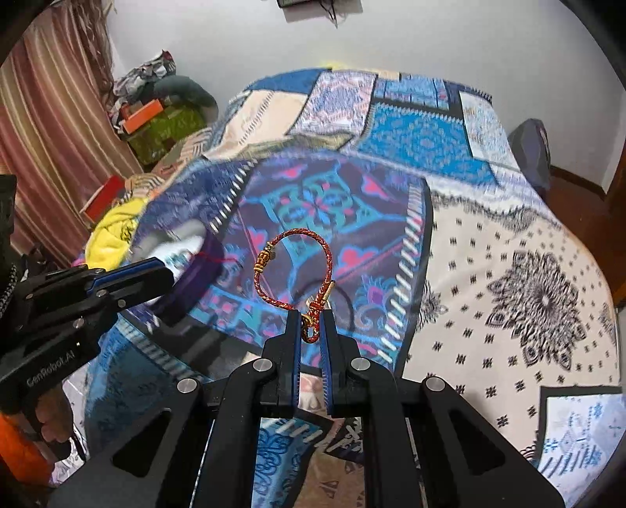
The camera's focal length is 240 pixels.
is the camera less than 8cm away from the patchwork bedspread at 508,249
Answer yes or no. no
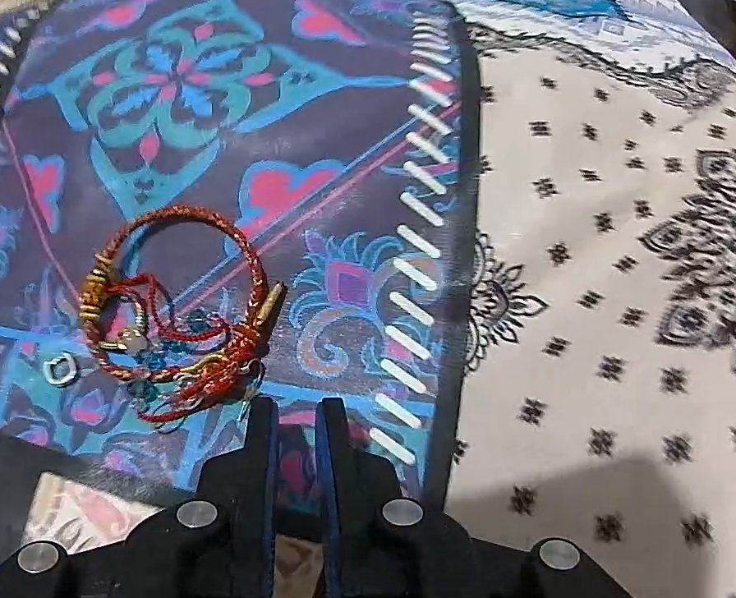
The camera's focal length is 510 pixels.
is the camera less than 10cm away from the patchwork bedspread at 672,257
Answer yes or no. no
